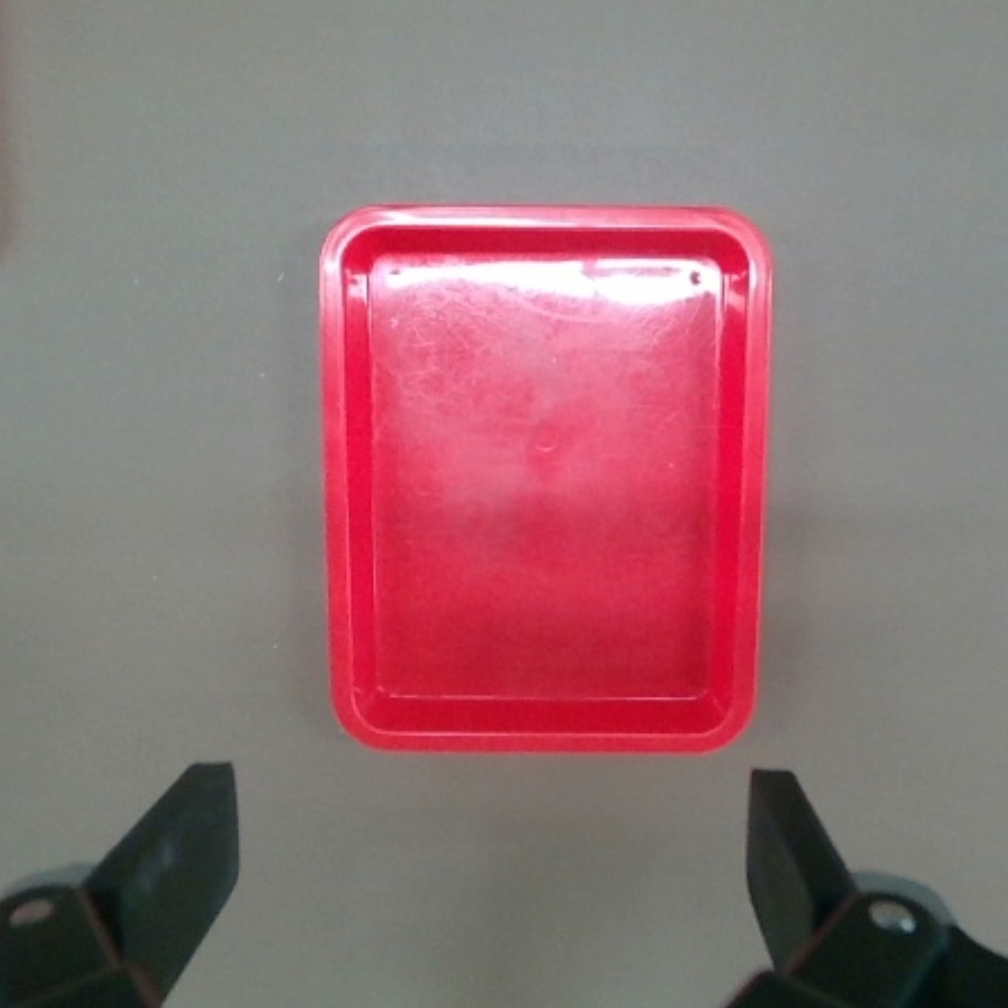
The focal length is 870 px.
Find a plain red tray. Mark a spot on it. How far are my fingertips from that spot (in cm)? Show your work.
Where the fingertips would meet: at (502, 788), depth ≈ 16.4 cm
Plain red tray: at (545, 376), depth ≈ 54.3 cm
Ahead = object depth - fingertip depth = 54.3 - 16.4 = 37.9 cm
Right of the fingertips ≈ 0.2 cm
Down from the fingertips ≈ -11.9 cm
Distance = sqrt(ahead^2 + right^2 + down^2) = sqrt(37.9^2 + 0.2^2 + (-11.9)^2) = 39.7 cm
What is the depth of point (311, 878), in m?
0.590
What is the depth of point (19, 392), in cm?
54.7
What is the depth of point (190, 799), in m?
0.134
